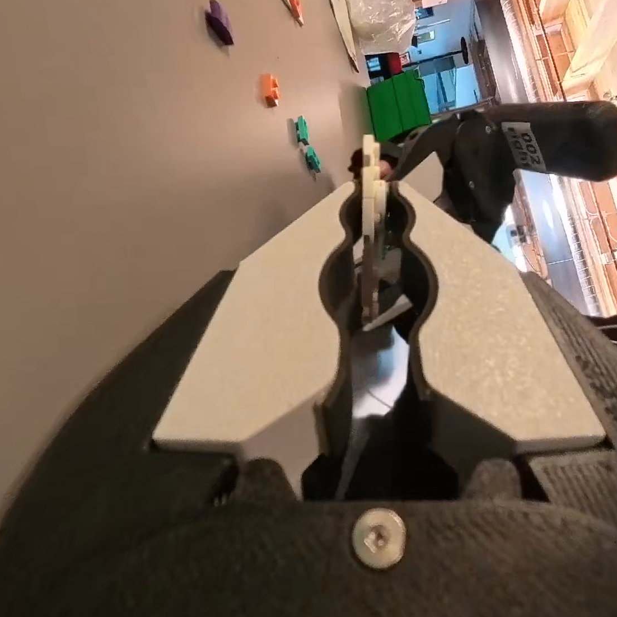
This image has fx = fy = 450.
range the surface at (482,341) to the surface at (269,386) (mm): 37
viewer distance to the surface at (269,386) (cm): 7.7
